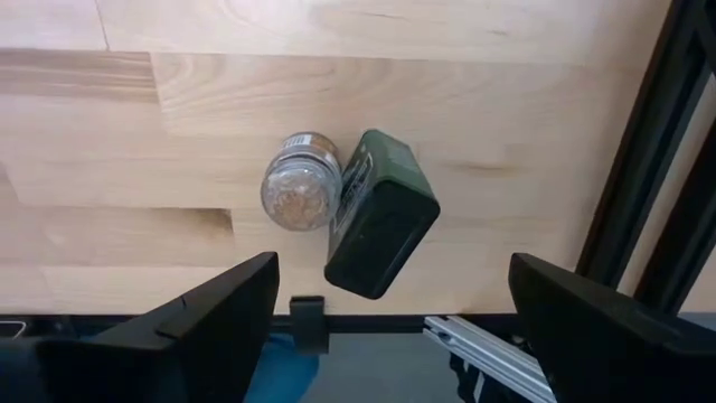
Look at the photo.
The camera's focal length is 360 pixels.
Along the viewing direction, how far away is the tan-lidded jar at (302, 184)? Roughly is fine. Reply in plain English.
17 centimetres, roughly.

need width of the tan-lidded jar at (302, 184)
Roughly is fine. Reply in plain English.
Looks like 4 centimetres.

